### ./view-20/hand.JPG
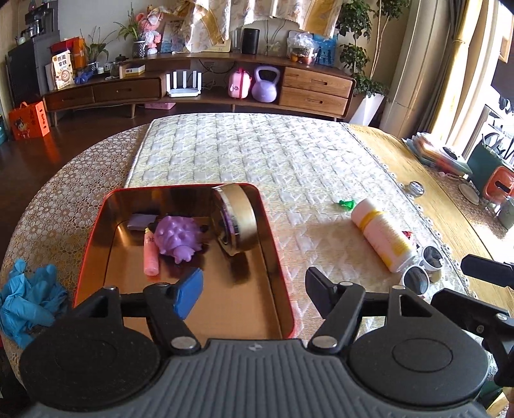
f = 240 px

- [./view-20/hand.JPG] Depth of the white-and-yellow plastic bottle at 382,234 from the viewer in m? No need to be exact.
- Roughly 0.28 metres
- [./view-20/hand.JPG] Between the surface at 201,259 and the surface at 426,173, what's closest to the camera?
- The surface at 201,259
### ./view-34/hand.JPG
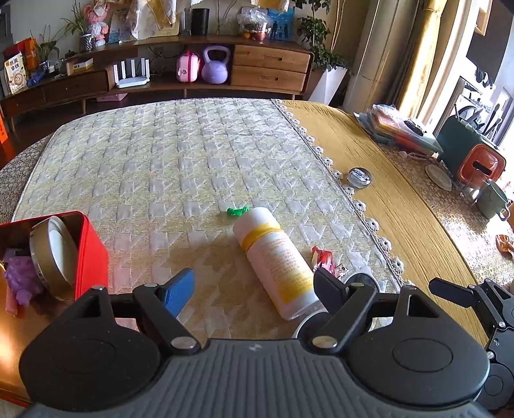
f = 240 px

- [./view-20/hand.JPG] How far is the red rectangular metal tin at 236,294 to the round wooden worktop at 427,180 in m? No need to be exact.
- Roughly 0.54 metres
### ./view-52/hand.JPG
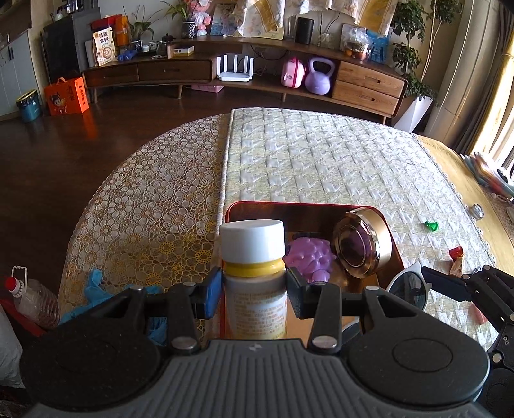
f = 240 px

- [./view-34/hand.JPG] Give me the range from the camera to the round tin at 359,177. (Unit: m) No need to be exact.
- Roughly 0.35 metres
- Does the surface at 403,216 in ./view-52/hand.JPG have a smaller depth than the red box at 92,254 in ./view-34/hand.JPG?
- No
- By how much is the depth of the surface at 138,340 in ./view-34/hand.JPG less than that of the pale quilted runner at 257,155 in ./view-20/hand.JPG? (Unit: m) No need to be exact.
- 0.39 metres
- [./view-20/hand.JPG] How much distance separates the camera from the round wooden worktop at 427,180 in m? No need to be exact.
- Roughly 0.49 metres
